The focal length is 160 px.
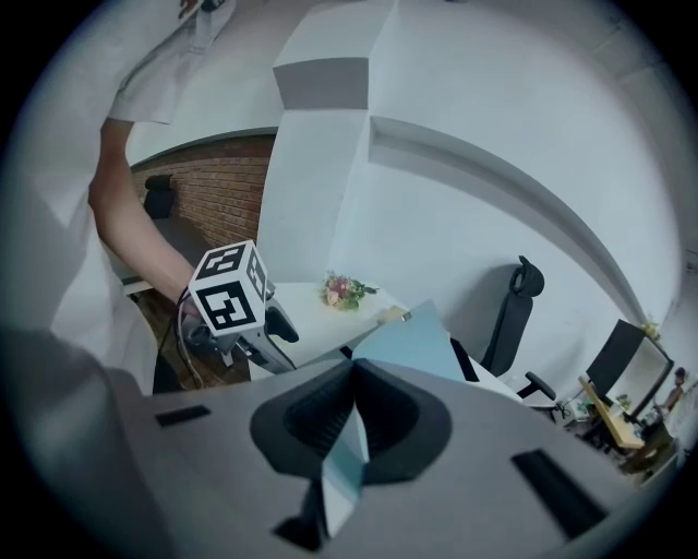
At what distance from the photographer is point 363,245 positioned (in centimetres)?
83.0

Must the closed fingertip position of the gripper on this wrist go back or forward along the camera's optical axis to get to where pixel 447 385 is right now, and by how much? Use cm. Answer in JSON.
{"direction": "back", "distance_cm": 4.1}

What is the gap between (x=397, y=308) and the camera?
0.577 m

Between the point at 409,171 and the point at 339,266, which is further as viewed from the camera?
the point at 339,266

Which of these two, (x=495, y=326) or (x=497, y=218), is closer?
(x=495, y=326)

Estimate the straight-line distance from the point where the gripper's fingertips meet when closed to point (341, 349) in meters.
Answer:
0.228

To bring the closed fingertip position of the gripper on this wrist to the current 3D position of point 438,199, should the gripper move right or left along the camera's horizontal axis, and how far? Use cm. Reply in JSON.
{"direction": "right", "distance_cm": 39.7}

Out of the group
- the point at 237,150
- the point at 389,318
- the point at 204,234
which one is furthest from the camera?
the point at 204,234

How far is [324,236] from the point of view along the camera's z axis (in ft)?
2.156

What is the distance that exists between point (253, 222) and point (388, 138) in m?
0.915

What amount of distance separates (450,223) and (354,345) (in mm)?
714

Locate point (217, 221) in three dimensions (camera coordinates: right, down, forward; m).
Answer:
(-1.031, -0.414, 0.979)

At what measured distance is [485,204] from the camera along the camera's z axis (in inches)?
25.00

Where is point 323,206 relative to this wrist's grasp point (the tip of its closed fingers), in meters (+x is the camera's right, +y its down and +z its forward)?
(-0.123, -0.331, 0.514)

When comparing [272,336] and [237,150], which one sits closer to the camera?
[272,336]

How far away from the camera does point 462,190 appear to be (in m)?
0.642

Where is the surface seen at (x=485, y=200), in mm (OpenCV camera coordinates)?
(626, -368, 629)

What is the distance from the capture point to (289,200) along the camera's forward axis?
0.642m

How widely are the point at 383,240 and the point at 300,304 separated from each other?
0.507 meters

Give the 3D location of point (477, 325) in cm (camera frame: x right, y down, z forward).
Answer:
(72.2, 29.4, 82.9)

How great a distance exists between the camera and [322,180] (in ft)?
1.932

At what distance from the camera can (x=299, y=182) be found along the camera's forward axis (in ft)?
2.000

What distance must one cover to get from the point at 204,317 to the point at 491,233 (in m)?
1.025

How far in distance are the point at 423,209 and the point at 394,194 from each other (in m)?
0.154

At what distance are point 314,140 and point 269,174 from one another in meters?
0.252

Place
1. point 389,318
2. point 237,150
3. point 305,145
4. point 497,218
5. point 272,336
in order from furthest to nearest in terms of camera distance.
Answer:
1. point 237,150
2. point 497,218
3. point 305,145
4. point 389,318
5. point 272,336

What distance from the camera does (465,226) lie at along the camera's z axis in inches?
27.30
